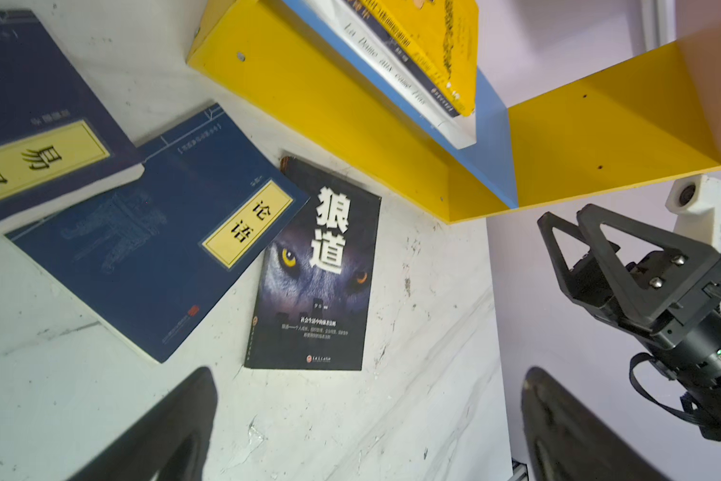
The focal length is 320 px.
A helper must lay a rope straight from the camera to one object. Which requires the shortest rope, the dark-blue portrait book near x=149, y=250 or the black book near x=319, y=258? the dark-blue portrait book
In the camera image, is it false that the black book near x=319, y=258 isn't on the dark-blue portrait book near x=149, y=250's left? no
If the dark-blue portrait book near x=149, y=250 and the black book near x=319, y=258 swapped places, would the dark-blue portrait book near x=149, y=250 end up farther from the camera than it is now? yes
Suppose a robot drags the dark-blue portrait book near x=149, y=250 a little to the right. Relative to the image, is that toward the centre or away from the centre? toward the centre
